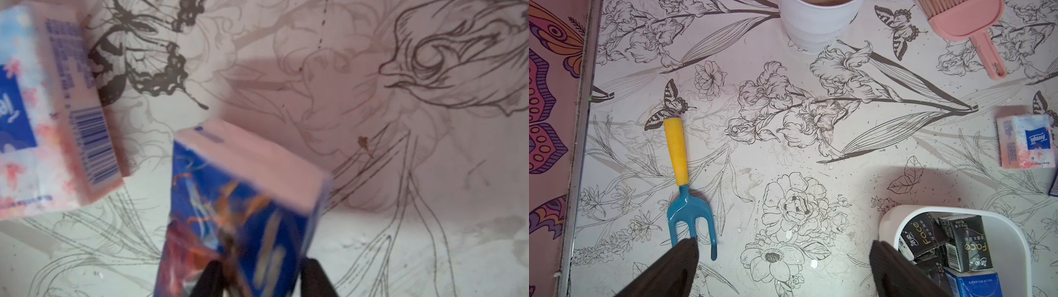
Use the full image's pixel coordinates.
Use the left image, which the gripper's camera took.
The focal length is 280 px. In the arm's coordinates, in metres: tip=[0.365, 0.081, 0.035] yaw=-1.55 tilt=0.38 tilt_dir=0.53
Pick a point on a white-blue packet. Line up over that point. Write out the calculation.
White-blue packet: pixel (19, 116)
Going straight down, the gripper lands at: (276, 234)
Offset right in the image ≈ -0.091 m
Offset up in the image ≈ 0.049 m
Image right, in the arm's axes = (cos(yaw), sin(yaw)) = (cos(-1.55), sin(-1.55)) = (0.021, -1.000)
Image up, in the arm's axes = (-sin(yaw), cos(yaw)) = (1.000, 0.021)
Move = offset right · image right + offset up · image up = -0.091 · (0.021, -1.000) + 0.049 · (1.000, 0.021) = (0.047, 0.092) m
Target = tip + move = (0.365, 0.081) + (0.047, 0.092) = (0.412, 0.173) m
Length of the move = √(0.047² + 0.092²) = 0.103 m
Lined up before the move (within 0.02 m)? 0.103 ≥ 0.02, so no
